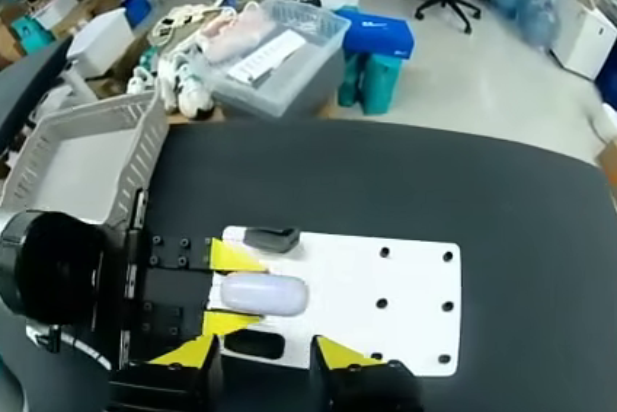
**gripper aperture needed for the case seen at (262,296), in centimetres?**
2.2cm.

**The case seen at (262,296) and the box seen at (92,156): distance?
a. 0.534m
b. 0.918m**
a.

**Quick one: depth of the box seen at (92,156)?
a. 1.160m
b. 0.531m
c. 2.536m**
b.

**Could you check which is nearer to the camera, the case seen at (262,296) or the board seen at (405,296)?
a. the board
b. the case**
b.

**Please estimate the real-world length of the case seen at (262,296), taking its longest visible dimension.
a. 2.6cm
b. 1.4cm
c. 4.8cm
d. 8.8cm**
c.

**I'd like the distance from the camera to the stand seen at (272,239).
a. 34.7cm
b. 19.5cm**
a.

